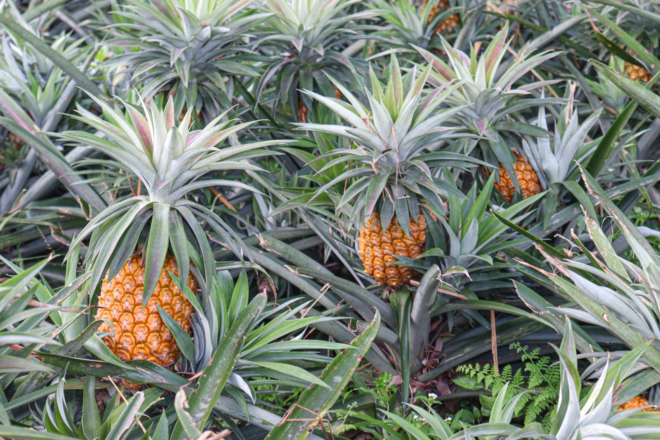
<question>Edge to edge, how wide is the orange pineapple fruit @ (147, 320), in mm?</question>
<answer>The orange pineapple fruit @ (147, 320) is approximately 128 millimetres in width.</answer>
<question>What's the biggest dimension of the ripe pineapple @ (157, 221), in mm?</question>
<answer>In the real world, the longest dimension of the ripe pineapple @ (157, 221) is about 351 millimetres.</answer>
<question>In this picture, how far from the camera is the ripe pineapple @ (157, 221), in mm?</question>
<answer>The picture puts the ripe pineapple @ (157, 221) at a depth of 957 millimetres.</answer>
<question>How far from the camera would you say the green fern is, in mm?</question>
<answer>Relative to the camera, the green fern sits at a depth of 1129 millimetres.</answer>
